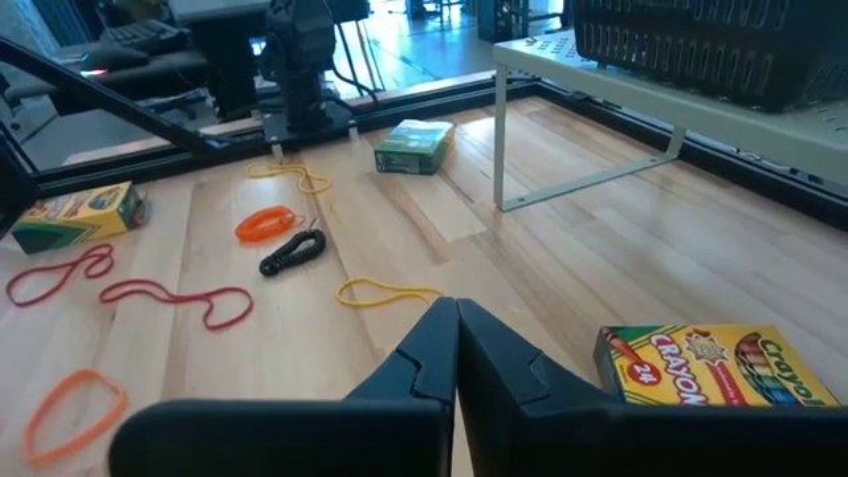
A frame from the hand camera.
Gripper-to-crayon box at pixel column 708, row 365 alignment offset, please. Measure in inches. Positive means right and down. [5.6, 3.3]
Tell me the along-axis distance from the gripper's tips to the black coil. Measure in inches. 9.8
The black coil, left of the hand or right of it? left
How far should the end effector advance along its axis to be level with the crayon box at pixel column 708, row 365 (inches)? 3.6
